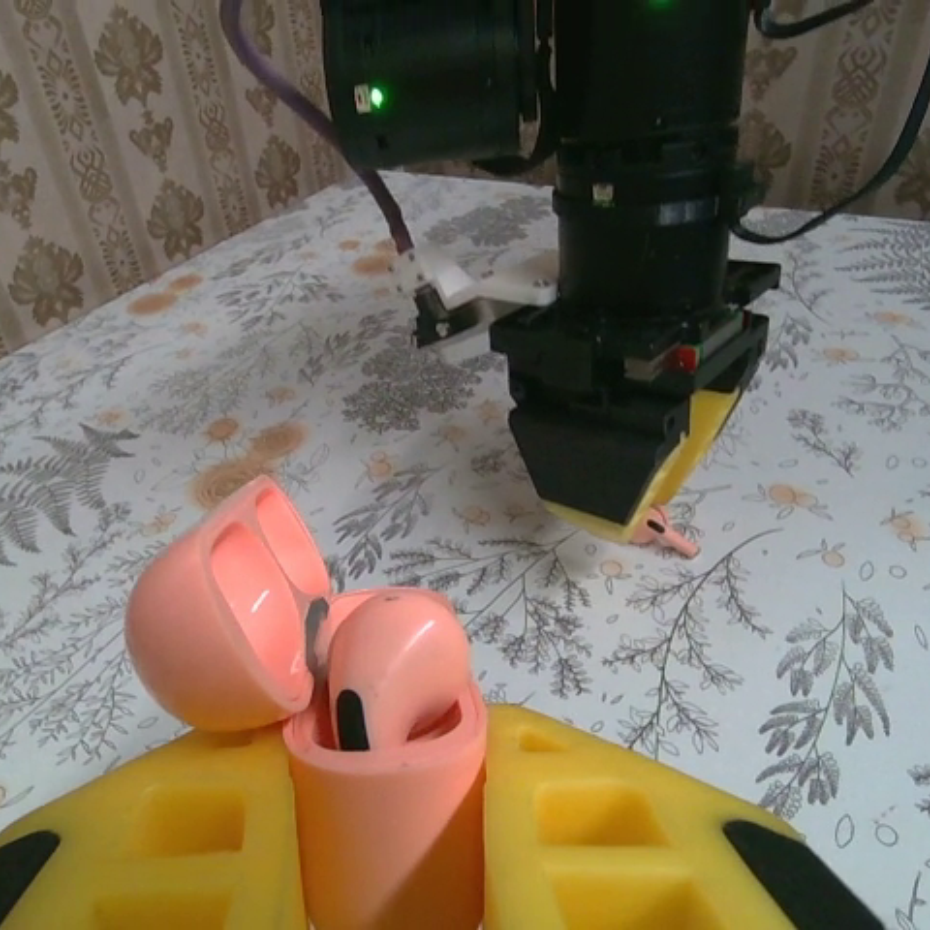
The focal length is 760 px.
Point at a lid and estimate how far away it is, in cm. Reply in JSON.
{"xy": [217, 615], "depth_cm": 6.8}
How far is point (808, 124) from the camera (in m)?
0.614
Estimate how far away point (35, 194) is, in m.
0.585
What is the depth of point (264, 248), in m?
0.672
